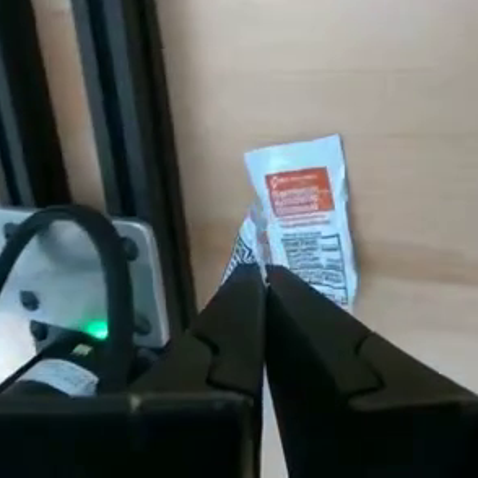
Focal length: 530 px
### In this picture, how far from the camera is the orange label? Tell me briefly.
It's roughly 0.17 meters from the lens.

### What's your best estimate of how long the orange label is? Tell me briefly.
Maybe 0.02 meters.

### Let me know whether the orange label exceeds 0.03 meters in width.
no

